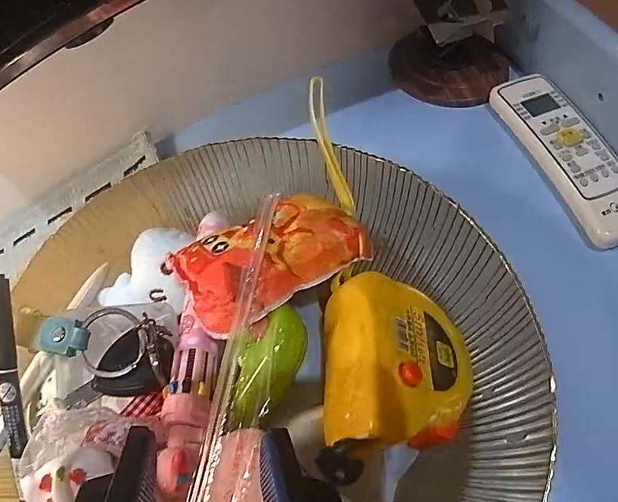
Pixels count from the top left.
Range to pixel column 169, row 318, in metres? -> 0.197 m
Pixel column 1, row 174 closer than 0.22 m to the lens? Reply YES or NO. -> NO
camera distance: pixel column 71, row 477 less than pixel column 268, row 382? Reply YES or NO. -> YES
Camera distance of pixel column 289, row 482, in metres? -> 0.094 m
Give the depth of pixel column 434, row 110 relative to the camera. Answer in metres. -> 0.312 m
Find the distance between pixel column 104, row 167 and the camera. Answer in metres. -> 0.351 m
